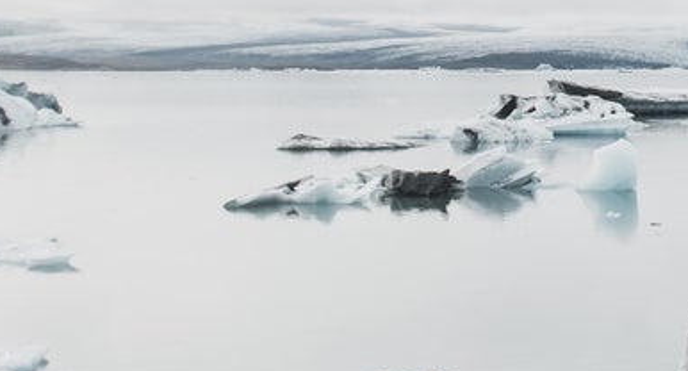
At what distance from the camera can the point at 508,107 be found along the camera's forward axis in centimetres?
3357

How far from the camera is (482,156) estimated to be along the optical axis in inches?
742

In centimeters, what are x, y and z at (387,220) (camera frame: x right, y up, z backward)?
(62, -48, -1592)

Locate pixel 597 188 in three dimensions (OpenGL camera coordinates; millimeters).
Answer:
(4204, -50, -18543)

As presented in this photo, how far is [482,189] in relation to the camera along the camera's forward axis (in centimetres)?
1893

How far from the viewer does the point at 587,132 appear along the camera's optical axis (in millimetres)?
32372

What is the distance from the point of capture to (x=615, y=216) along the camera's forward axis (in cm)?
1625

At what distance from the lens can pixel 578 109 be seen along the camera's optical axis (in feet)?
111

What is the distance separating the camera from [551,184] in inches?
783

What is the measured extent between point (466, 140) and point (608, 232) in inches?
558

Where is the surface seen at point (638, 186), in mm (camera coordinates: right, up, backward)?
(5348, -26, -20258)

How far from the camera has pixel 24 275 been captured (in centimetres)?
1216

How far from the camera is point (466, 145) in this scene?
93.0ft
